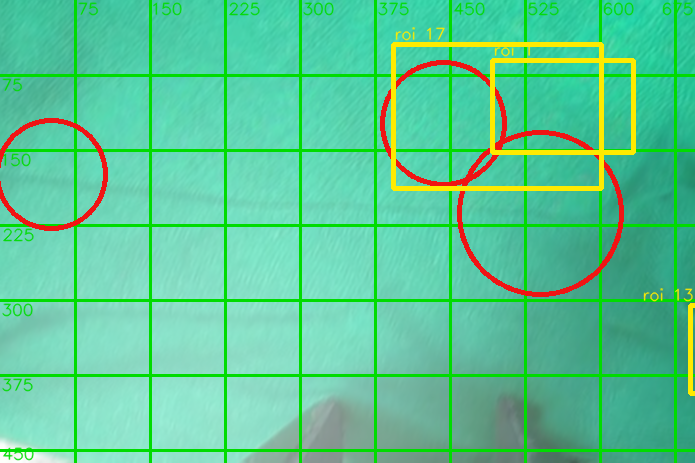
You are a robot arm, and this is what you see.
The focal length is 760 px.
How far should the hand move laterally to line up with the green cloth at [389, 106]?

0.4 centimeters to the left

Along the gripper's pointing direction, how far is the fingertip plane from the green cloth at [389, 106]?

roughly 3.4 centimeters

